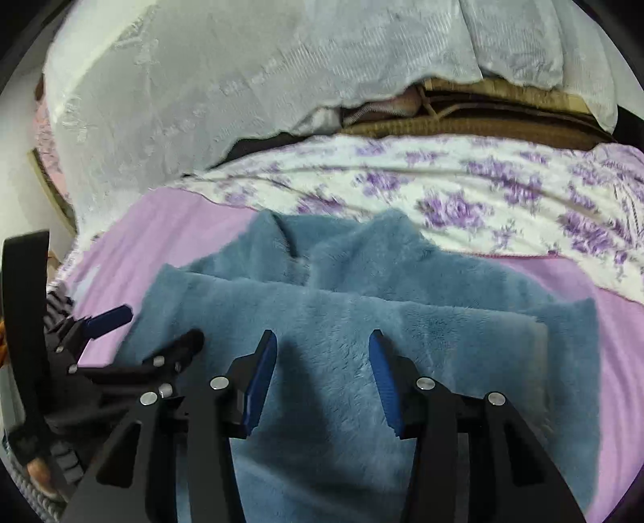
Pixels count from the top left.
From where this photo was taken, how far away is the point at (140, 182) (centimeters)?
Close to 61.6 cm.
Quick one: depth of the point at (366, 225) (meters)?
About 0.201 m.
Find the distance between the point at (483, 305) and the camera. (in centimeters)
I'd estimate 13.0 cm.
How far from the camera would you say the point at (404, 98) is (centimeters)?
That's 37.7 cm.
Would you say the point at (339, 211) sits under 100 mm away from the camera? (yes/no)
No
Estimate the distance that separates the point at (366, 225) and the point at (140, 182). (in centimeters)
Around 81.5 cm.
